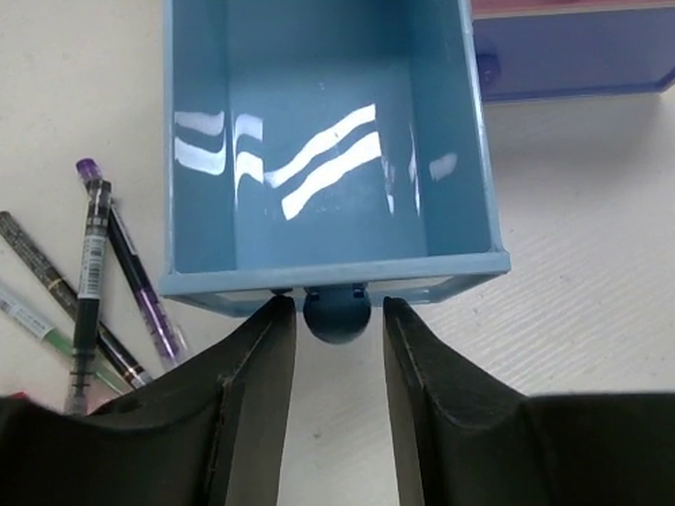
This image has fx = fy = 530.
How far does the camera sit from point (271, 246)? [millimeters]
Roughly 182 millimeters

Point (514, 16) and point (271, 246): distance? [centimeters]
Roughly 13.8 centimeters

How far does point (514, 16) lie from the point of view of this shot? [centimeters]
Roughly 21.3 centimeters

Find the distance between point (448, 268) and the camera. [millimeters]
Roughly 106 millimeters

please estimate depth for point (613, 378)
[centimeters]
Roughly 25.2 centimeters

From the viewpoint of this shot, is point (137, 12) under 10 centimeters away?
No

